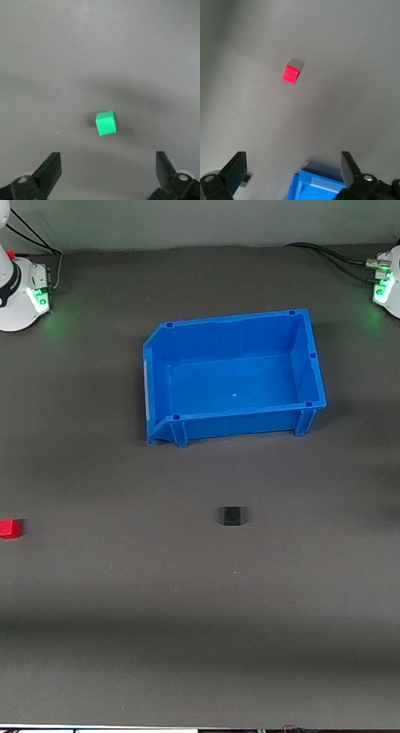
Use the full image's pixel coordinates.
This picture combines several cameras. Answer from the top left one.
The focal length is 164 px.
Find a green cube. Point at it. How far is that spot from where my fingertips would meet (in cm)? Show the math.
Where the fingertips would meet: at (108, 162), depth ≈ 16.4 cm
Green cube: at (106, 123), depth ≈ 32.7 cm
Ahead = object depth - fingertip depth = 32.7 - 16.4 = 16.3 cm
Right of the fingertips ≈ -1.5 cm
Down from the fingertips ≈ -1.7 cm
Distance = sqrt(ahead^2 + right^2 + down^2) = sqrt(16.3^2 + (-1.5)^2 + (-1.7)^2) = 16.5 cm
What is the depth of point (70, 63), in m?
0.32
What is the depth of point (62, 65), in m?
0.32
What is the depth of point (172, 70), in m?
0.33
